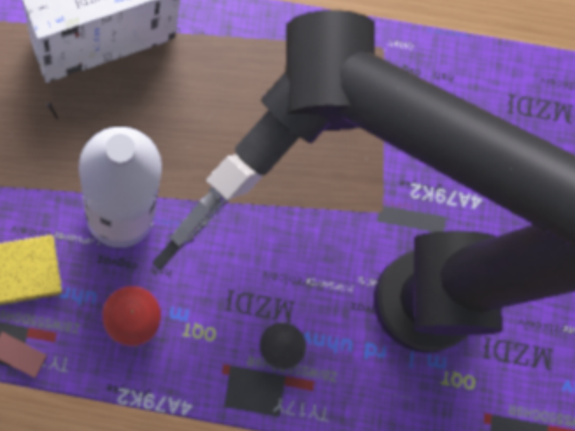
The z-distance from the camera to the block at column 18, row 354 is 1.37 m.
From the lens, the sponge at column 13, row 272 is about 1.38 m away.
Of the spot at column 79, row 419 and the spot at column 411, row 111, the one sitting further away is the spot at column 79, row 419.
